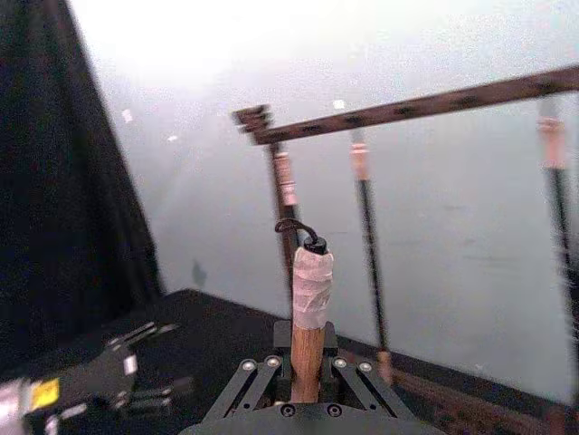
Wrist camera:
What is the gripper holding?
It is holding a wooden handle wrapped in pale tape with a dark cord loop at its end.
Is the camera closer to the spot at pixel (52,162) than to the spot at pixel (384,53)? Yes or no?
No
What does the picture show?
A wrist-camera view shows a gripper with a wooden handle wrapped in pale tape, in front of a brown rack with dark rods hanging from it, with another robot gripper at the left on a black surface.
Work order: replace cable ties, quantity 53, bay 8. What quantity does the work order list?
The work order lists a quantity of 53 cable ties.
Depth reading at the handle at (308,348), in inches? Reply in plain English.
I'd say 5 inches.
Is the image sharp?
No, much of the background is blurred, and the upper left is very bright.
